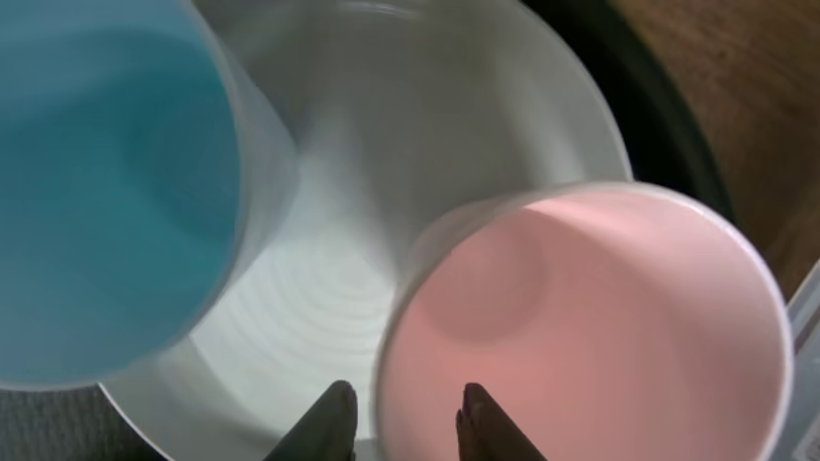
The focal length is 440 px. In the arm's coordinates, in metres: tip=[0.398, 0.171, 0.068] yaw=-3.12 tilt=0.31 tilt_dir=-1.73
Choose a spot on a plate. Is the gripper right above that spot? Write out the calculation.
Plate: at (437, 99)
Spot straight below the gripper: (403, 404)
Offset right in the picture ≈ 0.015 m
Offset up in the picture ≈ 0.077 m
Picture right, in the arm's axes = (cos(yaw), sin(yaw)) = (cos(-3.12), sin(-3.12)) = (-1.000, -0.022)
Picture up, in the arm's axes = (-sin(yaw), cos(yaw)) = (0.022, -1.000)
Move = offset right × picture right + offset up × picture up = 0.015 × (-1.000, -0.022) + 0.077 × (0.022, -1.000) = (-0.013, -0.077) m
New position = tip + move = (0.398, 0.171) + (-0.013, -0.077) = (0.385, 0.094) m
Distance to move = √((-0.013)² + (-0.077)²) = 0.078 m
Lined up (within 0.02 m)? 0.078 ≥ 0.02, so no
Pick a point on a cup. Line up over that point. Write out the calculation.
Cup: at (134, 174)
Spot straight below the gripper: (403, 404)
Offset right in the picture ≈ -0.083 m
Offset up in the picture ≈ 0.050 m
Picture right, in the arm's axes = (cos(yaw), sin(yaw)) = (cos(-3.12), sin(-3.12)) = (-1.000, -0.022)
Picture up, in the arm's axes = (-sin(yaw), cos(yaw)) = (0.022, -1.000)
Move = offset right × picture right + offset up × picture up = -0.083 × (-1.000, -0.022) + 0.050 × (0.022, -1.000) = (0.084, -0.048) m
New position = tip + move = (0.398, 0.171) + (0.084, -0.048) = (0.482, 0.123) m
Distance to move = √(0.084² + (-0.048)²) = 0.097 m
Lined up before the move (within 0.02 m)? 0.097 ≥ 0.02, so no
